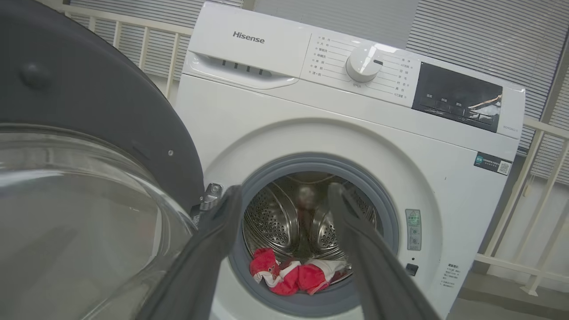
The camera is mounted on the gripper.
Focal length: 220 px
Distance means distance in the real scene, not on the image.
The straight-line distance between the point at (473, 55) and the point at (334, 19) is 76.0 cm.
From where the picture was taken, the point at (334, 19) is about 112.4 cm away.
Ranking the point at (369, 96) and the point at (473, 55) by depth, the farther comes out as the point at (473, 55).
